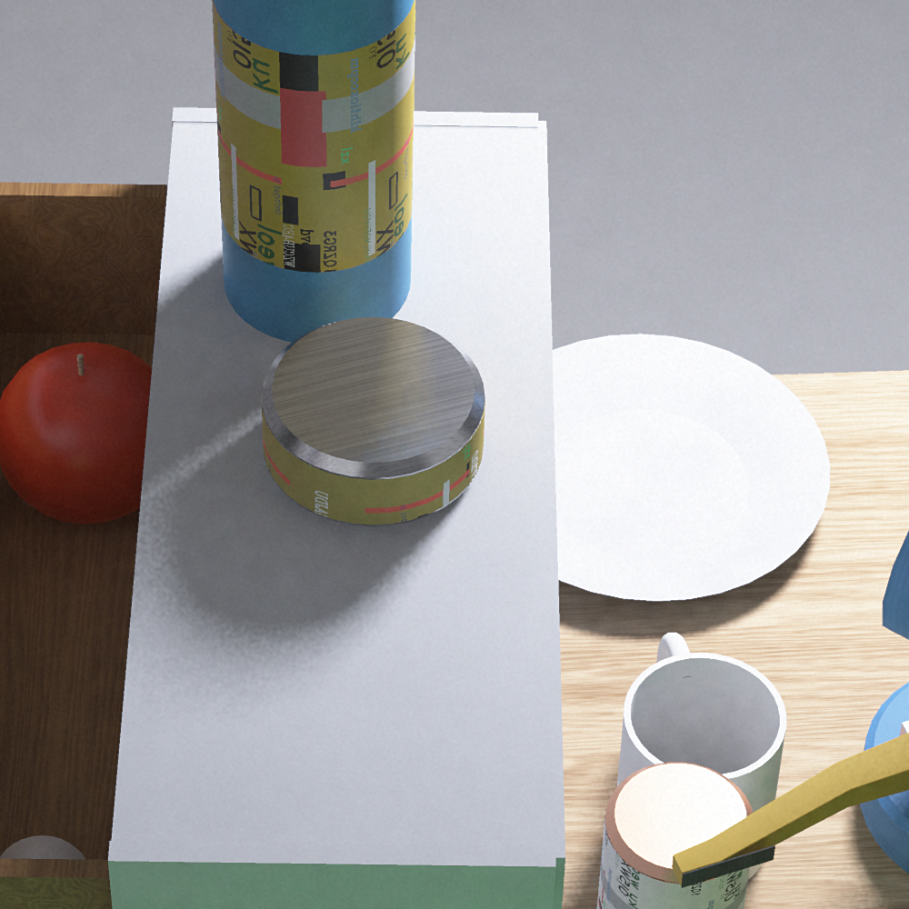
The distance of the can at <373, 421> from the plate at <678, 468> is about 0.54 meters.
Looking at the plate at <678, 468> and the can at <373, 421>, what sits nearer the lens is the can.
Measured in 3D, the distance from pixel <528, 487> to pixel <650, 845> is 0.24 meters.
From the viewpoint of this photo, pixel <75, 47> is 2.99 meters away.
